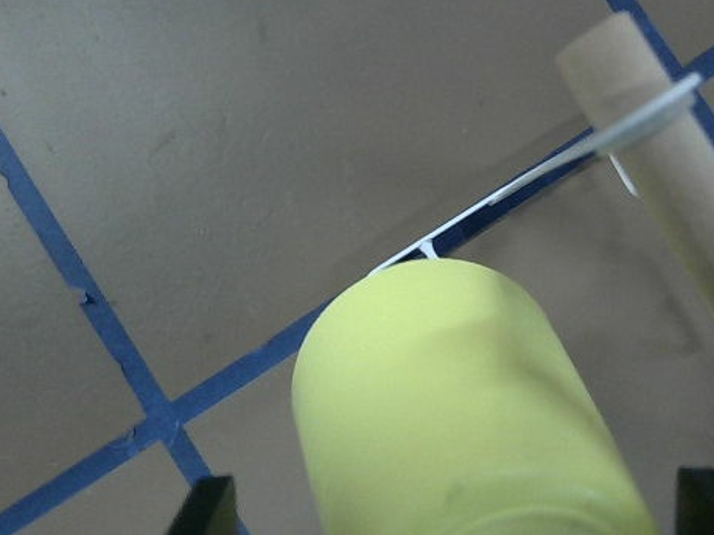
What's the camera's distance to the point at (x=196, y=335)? Approx. 291 millimetres.
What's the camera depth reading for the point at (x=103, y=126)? Approx. 293 millimetres.
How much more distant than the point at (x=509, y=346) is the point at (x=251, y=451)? Approx. 133 millimetres.
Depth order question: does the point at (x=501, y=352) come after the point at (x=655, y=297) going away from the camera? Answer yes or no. No.
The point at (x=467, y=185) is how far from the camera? Approx. 279 millimetres.
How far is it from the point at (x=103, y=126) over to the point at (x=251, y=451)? Approx. 141 millimetres.
